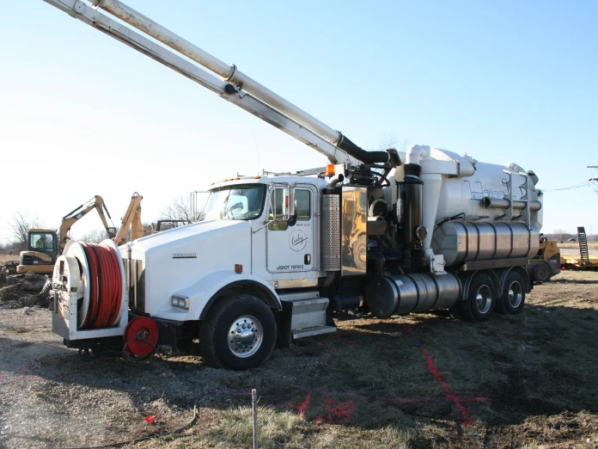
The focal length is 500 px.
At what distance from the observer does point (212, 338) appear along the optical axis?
6.99 m

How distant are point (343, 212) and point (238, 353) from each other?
10.3 feet

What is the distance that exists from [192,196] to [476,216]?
22.2ft

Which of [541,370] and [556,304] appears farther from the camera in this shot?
[556,304]

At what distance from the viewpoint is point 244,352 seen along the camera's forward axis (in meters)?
7.35

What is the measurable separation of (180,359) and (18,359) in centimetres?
232

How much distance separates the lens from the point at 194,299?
6.93 metres

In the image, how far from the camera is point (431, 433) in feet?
16.4

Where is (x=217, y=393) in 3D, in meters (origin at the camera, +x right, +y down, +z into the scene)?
(-0.99, 2.06, 6.13)

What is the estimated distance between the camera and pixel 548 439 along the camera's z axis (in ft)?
16.2

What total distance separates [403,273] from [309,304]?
3.10m

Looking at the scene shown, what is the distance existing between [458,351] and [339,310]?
219 centimetres

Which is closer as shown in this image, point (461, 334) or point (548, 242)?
point (461, 334)

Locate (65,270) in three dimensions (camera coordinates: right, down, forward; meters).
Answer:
(-3.17, 0.63, 6.87)

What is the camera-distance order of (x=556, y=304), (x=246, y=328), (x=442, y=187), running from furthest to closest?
1. (x=556, y=304)
2. (x=442, y=187)
3. (x=246, y=328)

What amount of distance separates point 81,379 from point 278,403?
2601 millimetres

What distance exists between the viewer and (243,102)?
9.08 meters

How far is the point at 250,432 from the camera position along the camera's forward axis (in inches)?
191

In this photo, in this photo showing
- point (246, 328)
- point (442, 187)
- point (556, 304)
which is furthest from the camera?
point (556, 304)

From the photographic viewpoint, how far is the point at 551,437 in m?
4.98

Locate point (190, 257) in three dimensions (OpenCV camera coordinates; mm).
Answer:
(-1585, 483, 7350)

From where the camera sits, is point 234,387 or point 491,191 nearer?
point 234,387

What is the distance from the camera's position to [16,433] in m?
4.70
